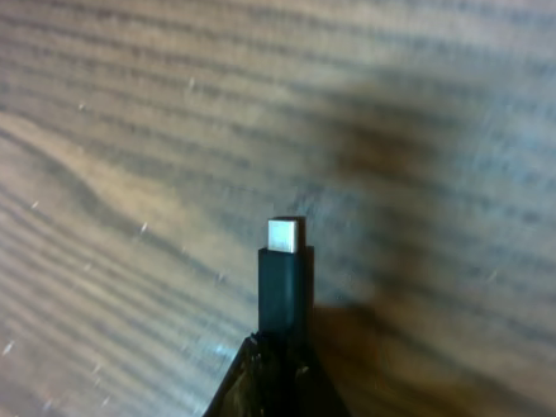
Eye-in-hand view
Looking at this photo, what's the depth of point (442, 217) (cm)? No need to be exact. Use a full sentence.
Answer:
In camera coordinates, point (442, 217) has a depth of 9 cm.
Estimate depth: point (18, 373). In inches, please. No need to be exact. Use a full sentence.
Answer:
From the lens, point (18, 373) is about 5 in away.
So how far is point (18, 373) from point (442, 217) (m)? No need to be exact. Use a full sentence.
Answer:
Measured point to point, point (18, 373) and point (442, 217) are 0.13 m apart.
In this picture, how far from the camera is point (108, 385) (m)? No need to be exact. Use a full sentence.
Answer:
From the viewpoint of this photo, point (108, 385) is 0.11 m away.
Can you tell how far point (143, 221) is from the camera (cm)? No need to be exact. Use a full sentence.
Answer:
Point (143, 221) sits 11 cm from the camera.
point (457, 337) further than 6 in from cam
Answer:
no
